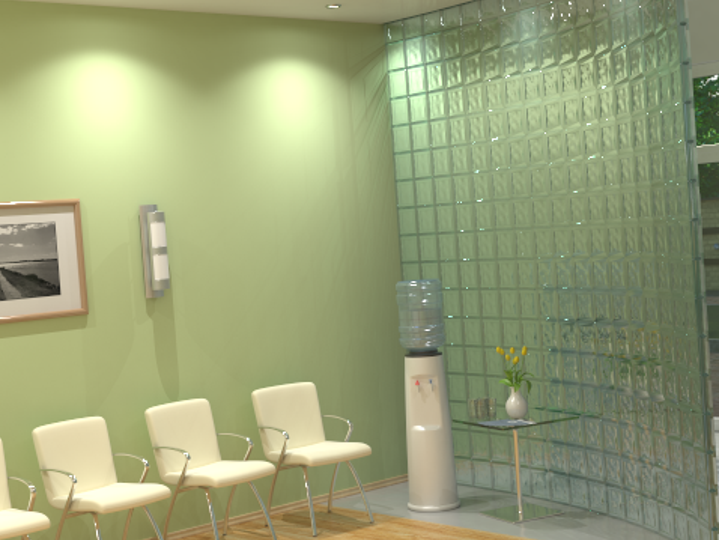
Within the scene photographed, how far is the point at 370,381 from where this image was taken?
9.58 meters

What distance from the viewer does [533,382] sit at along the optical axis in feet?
28.9

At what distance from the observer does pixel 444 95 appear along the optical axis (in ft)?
30.6

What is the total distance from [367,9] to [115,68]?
6.09 ft

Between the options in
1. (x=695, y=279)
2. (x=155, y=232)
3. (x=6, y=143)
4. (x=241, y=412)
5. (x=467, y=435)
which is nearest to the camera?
(x=695, y=279)

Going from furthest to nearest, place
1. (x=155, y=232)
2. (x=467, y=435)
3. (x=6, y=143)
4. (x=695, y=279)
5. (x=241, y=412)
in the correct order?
(x=467, y=435), (x=241, y=412), (x=155, y=232), (x=6, y=143), (x=695, y=279)

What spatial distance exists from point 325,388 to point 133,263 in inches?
70.5

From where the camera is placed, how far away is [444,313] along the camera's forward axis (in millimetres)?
9492

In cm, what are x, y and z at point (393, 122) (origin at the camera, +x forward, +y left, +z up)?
(974, -25, 108)

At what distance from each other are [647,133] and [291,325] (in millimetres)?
2891

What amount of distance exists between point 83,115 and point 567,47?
299cm

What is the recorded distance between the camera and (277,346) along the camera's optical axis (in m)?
9.02

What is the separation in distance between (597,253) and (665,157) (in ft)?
3.47

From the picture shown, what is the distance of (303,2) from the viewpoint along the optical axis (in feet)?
28.1

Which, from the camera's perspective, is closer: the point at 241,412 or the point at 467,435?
the point at 241,412

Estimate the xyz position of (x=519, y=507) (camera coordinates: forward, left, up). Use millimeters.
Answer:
(8456, -1013, -1504)

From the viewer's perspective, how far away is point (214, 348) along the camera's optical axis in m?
8.65

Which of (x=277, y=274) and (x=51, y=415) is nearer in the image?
(x=51, y=415)

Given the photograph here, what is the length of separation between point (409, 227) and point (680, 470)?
309 centimetres

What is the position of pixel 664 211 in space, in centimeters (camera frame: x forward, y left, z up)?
(728, -166, 32)

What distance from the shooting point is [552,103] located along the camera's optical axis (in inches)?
331

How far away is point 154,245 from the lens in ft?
26.9

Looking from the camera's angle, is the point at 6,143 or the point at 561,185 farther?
the point at 561,185
